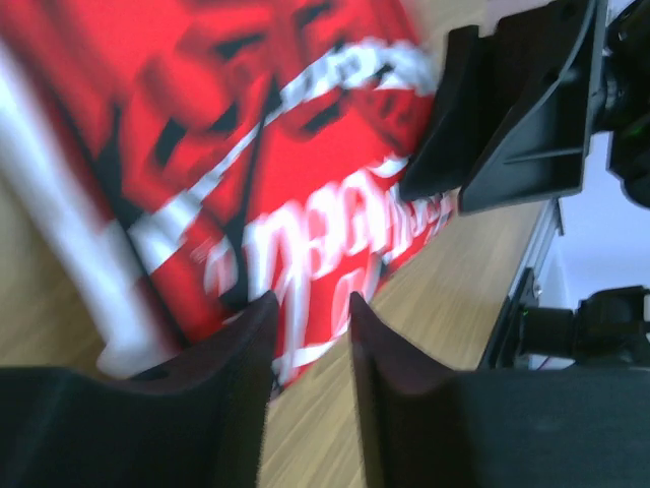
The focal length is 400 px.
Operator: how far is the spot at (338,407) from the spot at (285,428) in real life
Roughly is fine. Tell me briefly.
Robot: Close to 44 mm.
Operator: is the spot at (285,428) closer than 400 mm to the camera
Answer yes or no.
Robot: yes
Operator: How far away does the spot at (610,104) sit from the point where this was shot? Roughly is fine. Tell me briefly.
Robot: The camera is 259 mm from the spot at (610,104).
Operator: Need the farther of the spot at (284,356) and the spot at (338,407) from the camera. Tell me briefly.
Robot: The spot at (338,407) is farther.
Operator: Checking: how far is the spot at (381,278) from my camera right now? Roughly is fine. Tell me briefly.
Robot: Around 214 mm.
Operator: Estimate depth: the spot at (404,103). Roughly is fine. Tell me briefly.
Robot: The camera is 248 mm from the spot at (404,103).
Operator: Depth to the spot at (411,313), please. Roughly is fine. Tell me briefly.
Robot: About 313 mm.
